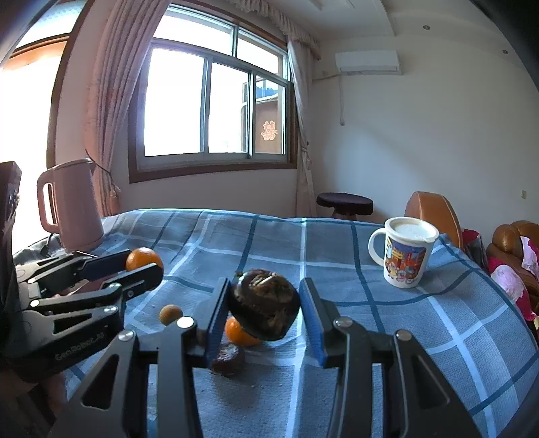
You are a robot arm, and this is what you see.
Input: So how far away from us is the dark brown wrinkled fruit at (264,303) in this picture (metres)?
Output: 0.101 m
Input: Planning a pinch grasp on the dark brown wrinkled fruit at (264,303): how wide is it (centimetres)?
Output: 4.0 cm
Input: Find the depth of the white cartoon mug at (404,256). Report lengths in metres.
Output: 0.254 m
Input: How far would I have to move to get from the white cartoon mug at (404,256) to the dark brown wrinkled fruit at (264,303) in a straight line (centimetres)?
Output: 26.0 cm
